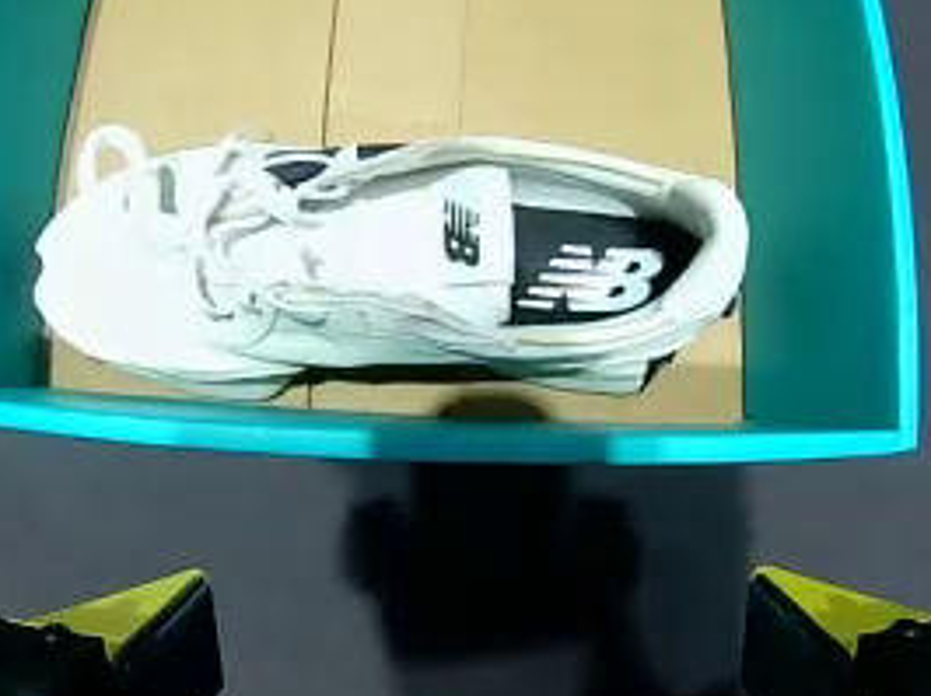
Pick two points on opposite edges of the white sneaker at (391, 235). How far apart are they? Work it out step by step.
Real span ~ 7.5 cm
Endpoints: (387, 364), (394, 147)
Apparent span = sqrt((394 - 387)**2 + (364 - 147)**2) = 217 px
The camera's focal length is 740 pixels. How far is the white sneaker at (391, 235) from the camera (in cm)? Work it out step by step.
Depth = focal length * real span / apparent span = 740 * 7.5 / 217 = 25.6 cm
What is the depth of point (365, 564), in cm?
33.6
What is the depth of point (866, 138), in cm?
24.4
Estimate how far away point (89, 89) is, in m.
0.34
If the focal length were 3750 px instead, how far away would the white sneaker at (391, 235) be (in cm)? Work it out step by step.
Depth = focal length * real span / apparent span = 3750 * 7.5 / 217 = 129.6 cm
